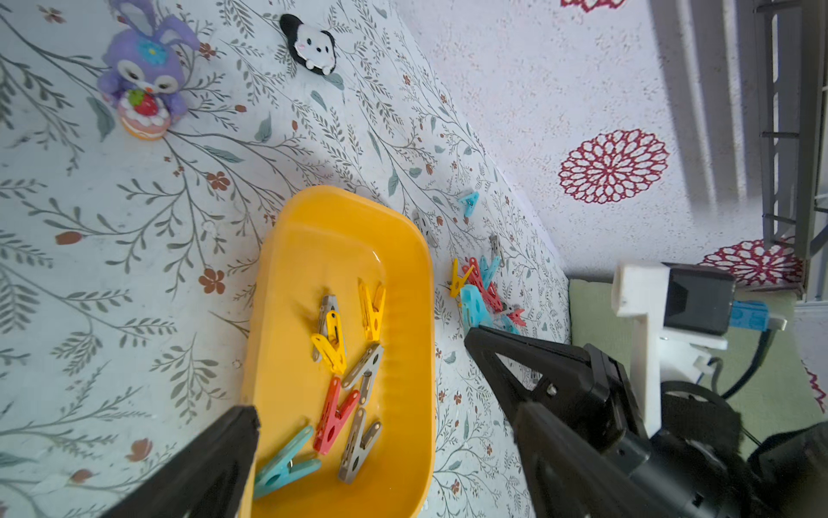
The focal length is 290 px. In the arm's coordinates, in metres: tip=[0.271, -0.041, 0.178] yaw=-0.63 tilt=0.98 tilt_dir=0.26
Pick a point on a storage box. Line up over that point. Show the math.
Storage box: pixel (323, 241)
Where the gripper would land: (235, 370)
Offset right in the image ≈ 0.061 m
Offset up in the image ≈ 0.105 m
Image right, in the arm's axes = (cos(yaw), sin(yaw)) = (cos(-0.63), sin(-0.63)) = (0.808, -0.589)
Image up, in the arm's axes = (-sin(yaw), cos(yaw)) = (0.589, 0.808)
Move = offset right * image right + offset up * image up = 0.061 * (0.808, -0.589) + 0.105 * (0.589, 0.808) = (0.111, 0.049) m
Goal = tip + move = (0.271, -0.041) + (0.111, 0.049) = (0.382, 0.008) m
Length of the move = sqrt(0.111^2 + 0.049^2) = 0.121 m
Lined up to begin with (within 0.02 m)? 0.121 >= 0.02, so no
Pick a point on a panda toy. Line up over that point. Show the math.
Panda toy: pixel (311, 44)
Where the gripper would land: (235, 370)
Offset right in the image ≈ 0.035 m
Offset up in the image ≈ 0.300 m
Image right, in the arm's axes = (cos(yaw), sin(yaw)) = (cos(-0.63), sin(-0.63)) = (0.808, -0.589)
Image up, in the arm's axes = (-sin(yaw), cos(yaw)) = (0.589, 0.808)
Move = offset right * image right + offset up * image up = 0.035 * (0.808, -0.589) + 0.300 * (0.589, 0.808) = (0.205, 0.222) m
Goal = tip + move = (0.271, -0.041) + (0.205, 0.222) = (0.476, 0.181) m
Length of the move = sqrt(0.205^2 + 0.222^2) = 0.302 m
Lined up to begin with (within 0.02 m)? 0.302 >= 0.02, so no
